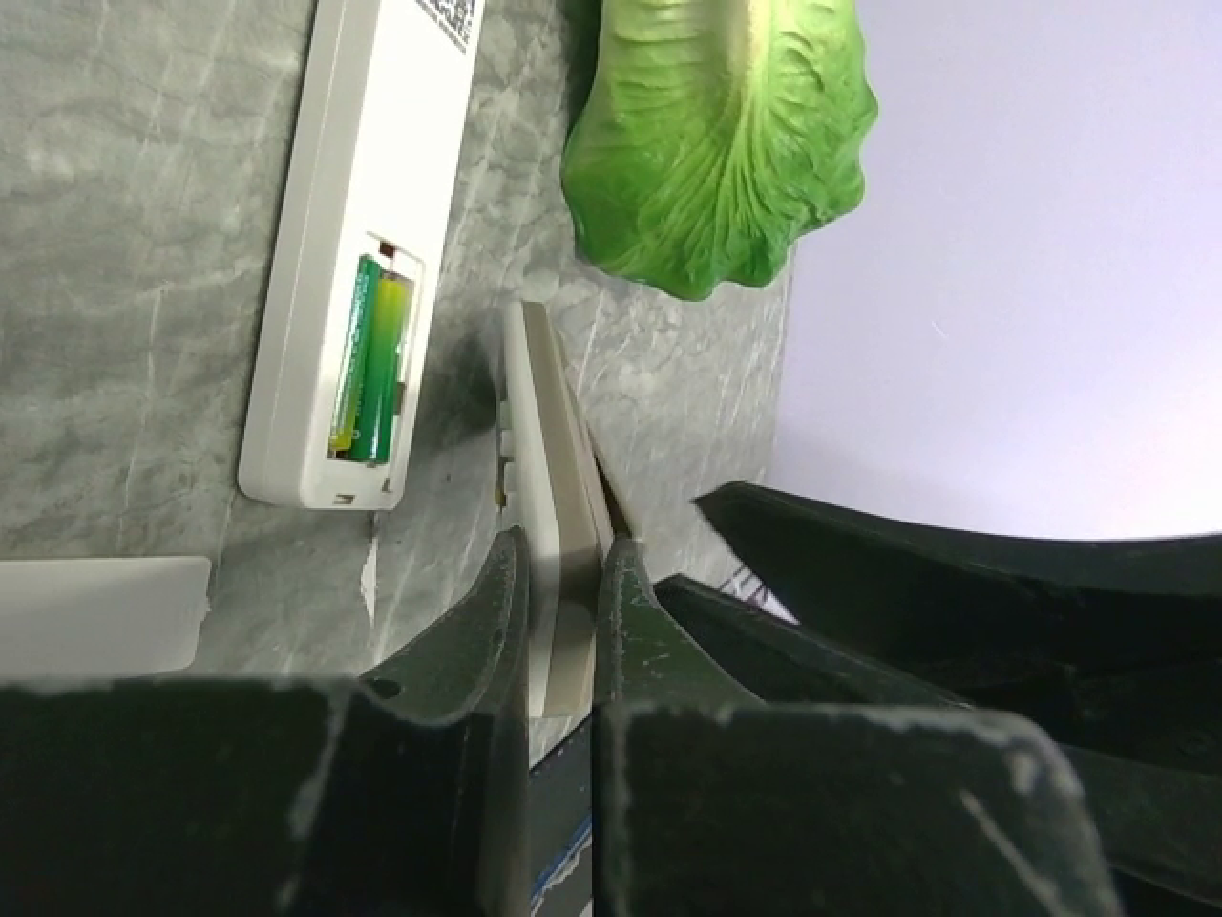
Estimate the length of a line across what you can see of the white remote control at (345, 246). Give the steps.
Real size ~ 3.9 cm
Endpoints: (277, 235), (440, 263)
Apparent size = sqrt((440 - 277)**2 + (263 - 235)**2) = 165 px
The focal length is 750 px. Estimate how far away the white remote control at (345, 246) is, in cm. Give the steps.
Depth = focal length * real size / apparent size = 750 * 3.9 / 165 = 17.7 cm
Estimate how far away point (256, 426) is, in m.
0.158
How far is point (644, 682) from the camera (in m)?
0.078
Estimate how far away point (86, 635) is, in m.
0.135
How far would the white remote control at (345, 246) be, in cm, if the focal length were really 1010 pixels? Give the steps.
Depth = focal length * real size / apparent size = 1010 * 3.9 / 165 = 23.9 cm
